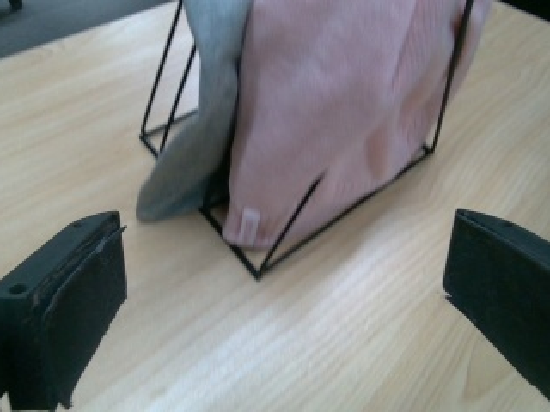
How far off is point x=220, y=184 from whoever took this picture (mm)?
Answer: 264
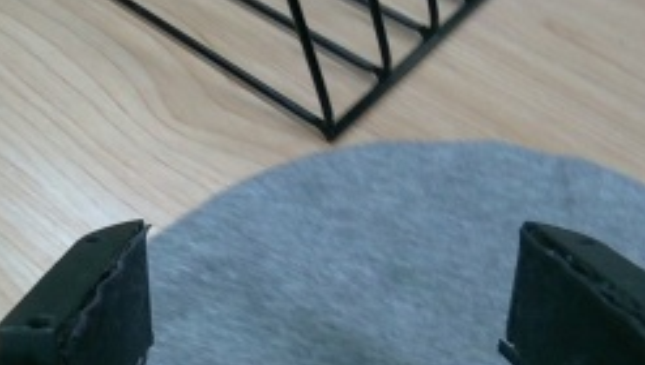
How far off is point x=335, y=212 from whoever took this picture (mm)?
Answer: 168
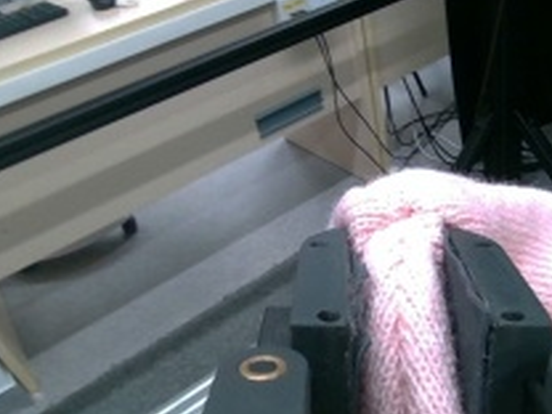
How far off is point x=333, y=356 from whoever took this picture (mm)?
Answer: 77
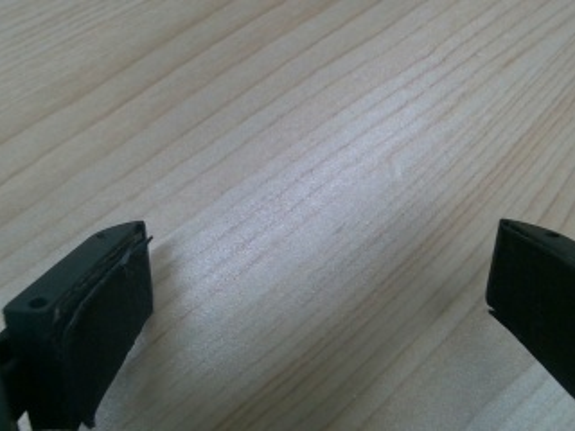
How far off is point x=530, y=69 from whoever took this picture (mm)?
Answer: 135
